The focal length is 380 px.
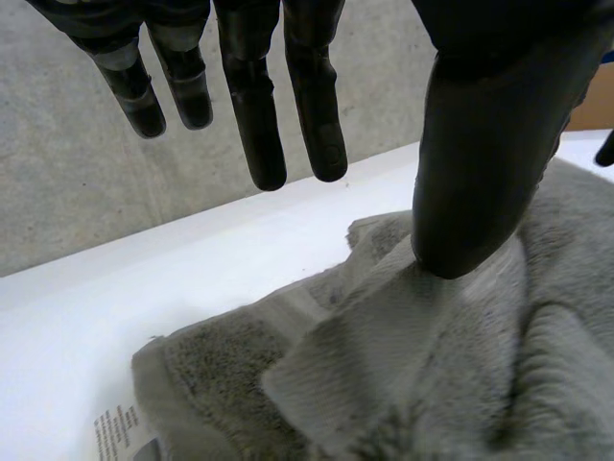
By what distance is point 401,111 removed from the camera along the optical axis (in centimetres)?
85.2

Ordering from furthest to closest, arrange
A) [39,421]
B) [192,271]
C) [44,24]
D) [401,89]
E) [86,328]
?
[401,89], [44,24], [192,271], [86,328], [39,421]

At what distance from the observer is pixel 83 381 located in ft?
0.819

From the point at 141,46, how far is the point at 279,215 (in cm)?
31.2

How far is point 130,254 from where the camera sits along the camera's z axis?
47.9cm

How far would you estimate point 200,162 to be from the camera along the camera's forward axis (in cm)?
61.0

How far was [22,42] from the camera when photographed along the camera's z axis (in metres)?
0.459

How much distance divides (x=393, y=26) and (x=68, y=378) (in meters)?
0.844

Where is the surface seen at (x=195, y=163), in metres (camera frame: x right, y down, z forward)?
(-0.181, -0.113, 0.605)

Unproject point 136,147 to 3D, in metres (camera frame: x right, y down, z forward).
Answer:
(-0.252, -0.127, 0.551)

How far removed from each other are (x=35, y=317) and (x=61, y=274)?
115mm

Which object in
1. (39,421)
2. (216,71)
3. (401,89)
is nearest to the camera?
(39,421)

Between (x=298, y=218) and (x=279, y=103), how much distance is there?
269 millimetres

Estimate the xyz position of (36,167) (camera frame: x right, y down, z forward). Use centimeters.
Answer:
(-35.4, -8.6, 48.7)

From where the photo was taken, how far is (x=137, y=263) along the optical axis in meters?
0.441

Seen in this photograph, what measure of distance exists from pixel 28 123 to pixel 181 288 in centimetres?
32.4

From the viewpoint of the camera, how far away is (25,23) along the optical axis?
1.504 feet

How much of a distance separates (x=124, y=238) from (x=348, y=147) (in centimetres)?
46.1

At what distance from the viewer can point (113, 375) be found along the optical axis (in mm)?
251

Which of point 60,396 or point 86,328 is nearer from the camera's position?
point 60,396

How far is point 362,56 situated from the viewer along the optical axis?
764 millimetres

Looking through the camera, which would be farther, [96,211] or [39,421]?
[96,211]

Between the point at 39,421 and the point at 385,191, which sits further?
the point at 385,191
